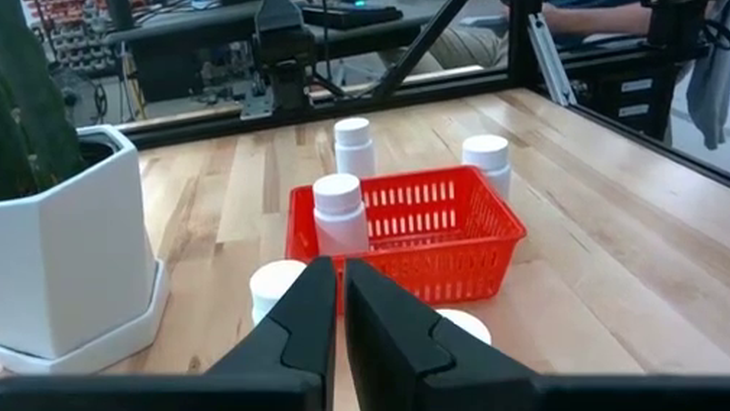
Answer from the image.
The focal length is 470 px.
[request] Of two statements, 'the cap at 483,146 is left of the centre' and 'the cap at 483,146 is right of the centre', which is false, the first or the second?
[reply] the first
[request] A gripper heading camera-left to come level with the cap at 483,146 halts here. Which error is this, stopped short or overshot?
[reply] overshot
